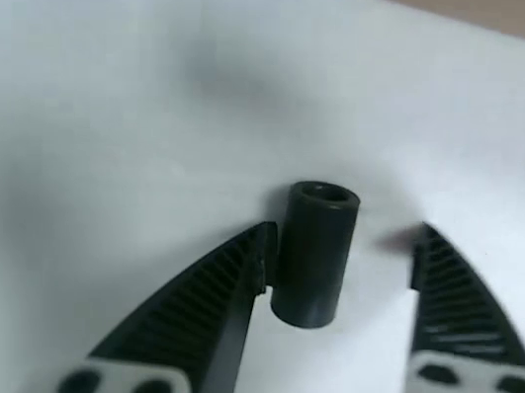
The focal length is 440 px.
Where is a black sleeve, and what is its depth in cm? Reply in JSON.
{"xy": [315, 254], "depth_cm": 12.2}
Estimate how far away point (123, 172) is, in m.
0.124
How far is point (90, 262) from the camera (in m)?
0.133
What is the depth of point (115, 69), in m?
0.115
